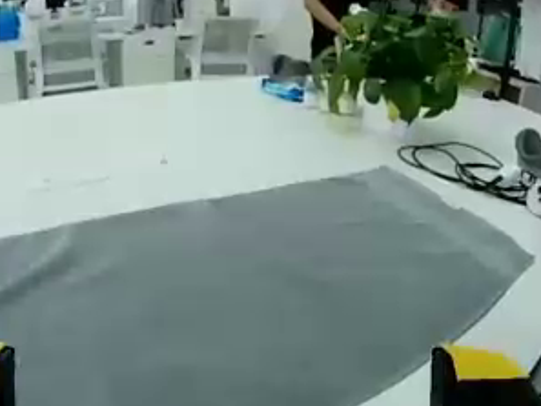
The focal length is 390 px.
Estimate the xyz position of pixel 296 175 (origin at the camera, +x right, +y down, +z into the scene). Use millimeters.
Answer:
(42, -45, 640)

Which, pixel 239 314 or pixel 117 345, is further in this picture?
pixel 239 314

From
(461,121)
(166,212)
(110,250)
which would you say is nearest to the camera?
(110,250)

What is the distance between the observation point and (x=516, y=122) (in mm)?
1198

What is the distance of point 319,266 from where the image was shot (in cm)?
43.4

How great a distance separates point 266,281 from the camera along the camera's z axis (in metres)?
0.403

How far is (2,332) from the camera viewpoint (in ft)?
0.924

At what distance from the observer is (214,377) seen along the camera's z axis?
0.290m

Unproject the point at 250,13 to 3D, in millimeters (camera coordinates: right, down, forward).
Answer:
(-179, -1888, 3537)

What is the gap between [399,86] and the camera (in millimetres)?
751

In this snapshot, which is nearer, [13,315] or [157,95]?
[13,315]

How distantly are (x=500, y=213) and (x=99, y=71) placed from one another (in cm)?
272.7

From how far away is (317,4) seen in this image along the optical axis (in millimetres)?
1624

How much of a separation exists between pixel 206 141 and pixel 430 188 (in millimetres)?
434

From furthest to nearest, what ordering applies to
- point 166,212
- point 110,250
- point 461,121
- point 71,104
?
point 461,121 → point 71,104 → point 166,212 → point 110,250

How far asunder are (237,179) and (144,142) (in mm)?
235

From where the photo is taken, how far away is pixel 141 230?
1.506 ft

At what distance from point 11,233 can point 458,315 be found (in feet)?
1.774

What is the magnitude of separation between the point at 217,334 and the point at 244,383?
0.193 feet

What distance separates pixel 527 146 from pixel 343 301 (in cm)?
71.8

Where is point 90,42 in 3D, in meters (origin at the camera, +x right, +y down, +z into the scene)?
(-1.325, -1.176, 2.456)

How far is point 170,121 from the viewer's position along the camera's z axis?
84.4 centimetres
